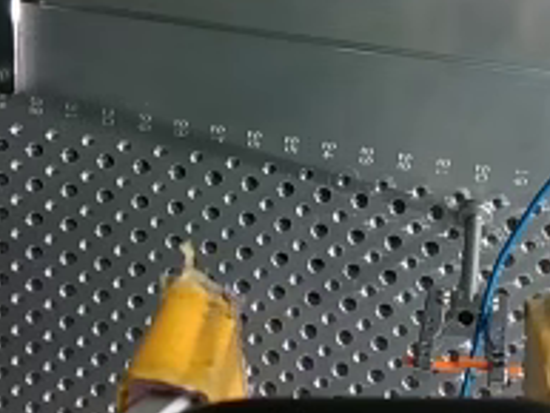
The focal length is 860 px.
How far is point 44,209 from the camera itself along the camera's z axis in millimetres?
493

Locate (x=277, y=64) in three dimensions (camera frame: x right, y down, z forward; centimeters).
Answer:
(0.1, -7.2, 43.6)

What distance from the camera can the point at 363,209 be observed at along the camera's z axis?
0.45 metres

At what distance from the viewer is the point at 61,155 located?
48.1 centimetres

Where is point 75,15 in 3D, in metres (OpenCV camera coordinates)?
(-0.102, -0.098, 0.455)

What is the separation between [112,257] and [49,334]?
66mm

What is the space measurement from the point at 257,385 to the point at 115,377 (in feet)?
0.28

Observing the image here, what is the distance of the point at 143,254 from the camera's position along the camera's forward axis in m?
0.49

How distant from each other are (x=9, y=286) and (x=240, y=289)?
13.6 centimetres

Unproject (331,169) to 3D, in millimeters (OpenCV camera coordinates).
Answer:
(30, -19, 446)

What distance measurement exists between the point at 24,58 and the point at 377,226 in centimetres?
20.6

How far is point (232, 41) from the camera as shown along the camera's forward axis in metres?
0.44

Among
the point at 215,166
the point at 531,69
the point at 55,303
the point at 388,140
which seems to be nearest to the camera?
the point at 531,69

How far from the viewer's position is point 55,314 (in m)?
0.51

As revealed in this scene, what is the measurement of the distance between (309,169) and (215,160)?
51 millimetres

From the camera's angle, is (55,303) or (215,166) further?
(55,303)

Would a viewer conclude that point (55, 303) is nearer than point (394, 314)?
No

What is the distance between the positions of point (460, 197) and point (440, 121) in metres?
0.04

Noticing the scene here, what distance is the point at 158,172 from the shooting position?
1.543ft

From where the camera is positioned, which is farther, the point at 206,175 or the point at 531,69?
the point at 206,175

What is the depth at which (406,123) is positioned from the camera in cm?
42.9

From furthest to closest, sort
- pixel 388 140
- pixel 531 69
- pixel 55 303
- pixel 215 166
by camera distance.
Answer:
pixel 55 303 → pixel 215 166 → pixel 388 140 → pixel 531 69

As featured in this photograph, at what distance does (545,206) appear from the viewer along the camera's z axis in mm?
424
